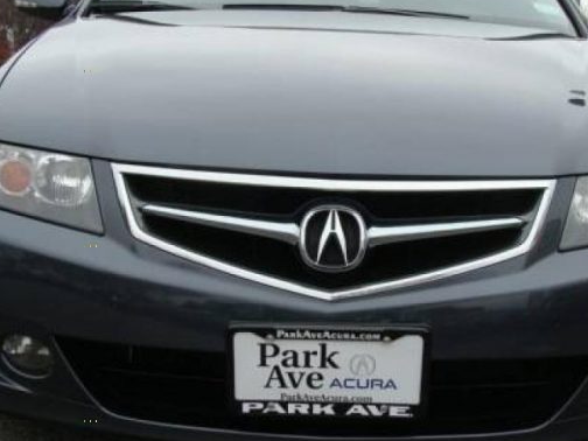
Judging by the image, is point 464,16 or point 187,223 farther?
point 464,16

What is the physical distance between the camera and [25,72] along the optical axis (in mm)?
2138

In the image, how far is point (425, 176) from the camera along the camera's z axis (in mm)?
1746

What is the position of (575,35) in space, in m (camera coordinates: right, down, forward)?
(0.82, -0.54, 2.69)

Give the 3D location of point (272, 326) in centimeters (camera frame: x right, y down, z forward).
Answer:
(-4, 19, 168)

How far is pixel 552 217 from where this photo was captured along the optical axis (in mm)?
1771

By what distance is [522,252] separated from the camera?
1.75m

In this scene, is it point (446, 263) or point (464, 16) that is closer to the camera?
point (446, 263)

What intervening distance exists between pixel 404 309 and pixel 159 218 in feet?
1.60

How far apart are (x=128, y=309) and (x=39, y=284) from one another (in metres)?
0.18

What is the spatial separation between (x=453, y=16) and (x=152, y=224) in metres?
1.37

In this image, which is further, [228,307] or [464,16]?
[464,16]

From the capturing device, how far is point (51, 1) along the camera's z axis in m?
3.11

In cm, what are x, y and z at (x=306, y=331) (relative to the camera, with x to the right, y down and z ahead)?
(2, 20, 168)

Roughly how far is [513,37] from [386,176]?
0.98m

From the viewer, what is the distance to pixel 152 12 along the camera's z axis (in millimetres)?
2657

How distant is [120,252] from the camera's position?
1.74 metres

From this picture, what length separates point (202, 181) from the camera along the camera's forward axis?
1.74 m

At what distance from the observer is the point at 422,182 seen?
1.74m

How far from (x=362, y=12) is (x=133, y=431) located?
147 centimetres

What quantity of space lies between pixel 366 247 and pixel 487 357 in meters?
0.30
